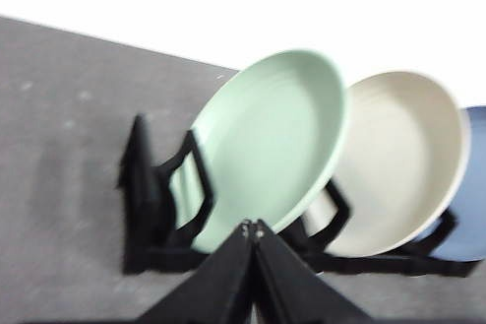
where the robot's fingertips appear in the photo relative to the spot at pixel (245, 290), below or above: above
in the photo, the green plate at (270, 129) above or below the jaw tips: above
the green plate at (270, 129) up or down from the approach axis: down
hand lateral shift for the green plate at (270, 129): right 1.6 cm
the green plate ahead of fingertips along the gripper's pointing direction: 28.0 cm
